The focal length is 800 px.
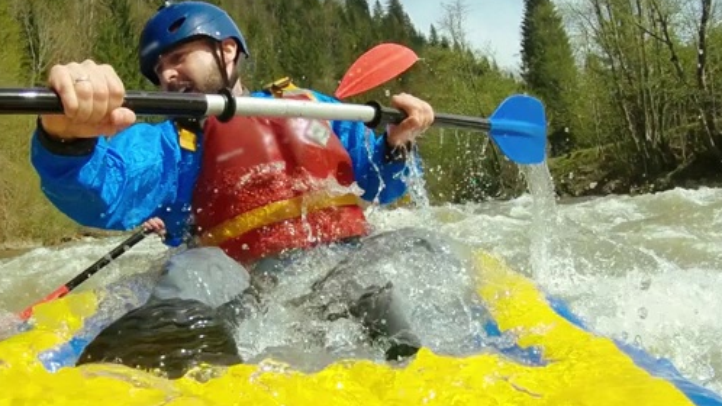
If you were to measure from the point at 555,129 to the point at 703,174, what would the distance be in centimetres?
1378

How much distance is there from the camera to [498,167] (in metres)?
19.1

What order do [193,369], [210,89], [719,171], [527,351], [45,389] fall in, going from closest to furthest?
[45,389] < [193,369] < [527,351] < [210,89] < [719,171]

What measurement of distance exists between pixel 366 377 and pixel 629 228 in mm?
6325

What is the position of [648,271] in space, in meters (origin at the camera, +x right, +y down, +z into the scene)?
(1.50, 0.36, 4.27)

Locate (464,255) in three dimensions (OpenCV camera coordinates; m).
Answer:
(0.28, 0.14, 2.16)

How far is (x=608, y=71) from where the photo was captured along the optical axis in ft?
65.7

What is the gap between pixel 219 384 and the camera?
1.13 meters

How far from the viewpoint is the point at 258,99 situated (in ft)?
6.18

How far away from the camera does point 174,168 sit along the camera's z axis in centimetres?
218

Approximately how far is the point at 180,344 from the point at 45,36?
19412mm

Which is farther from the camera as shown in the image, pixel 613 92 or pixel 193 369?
pixel 613 92

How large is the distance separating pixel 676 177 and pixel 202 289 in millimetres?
16520

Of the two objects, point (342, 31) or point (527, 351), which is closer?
point (527, 351)

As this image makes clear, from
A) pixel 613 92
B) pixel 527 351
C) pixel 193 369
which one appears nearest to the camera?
pixel 193 369

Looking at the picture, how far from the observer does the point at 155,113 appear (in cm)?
156

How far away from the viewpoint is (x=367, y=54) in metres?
2.86

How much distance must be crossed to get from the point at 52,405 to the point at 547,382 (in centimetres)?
71

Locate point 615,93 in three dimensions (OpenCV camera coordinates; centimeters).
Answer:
(615, -265, 1982)

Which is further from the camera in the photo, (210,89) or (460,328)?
(210,89)

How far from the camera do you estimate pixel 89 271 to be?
3.93 meters

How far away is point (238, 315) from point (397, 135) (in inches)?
34.1

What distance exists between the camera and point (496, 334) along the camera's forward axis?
176 cm
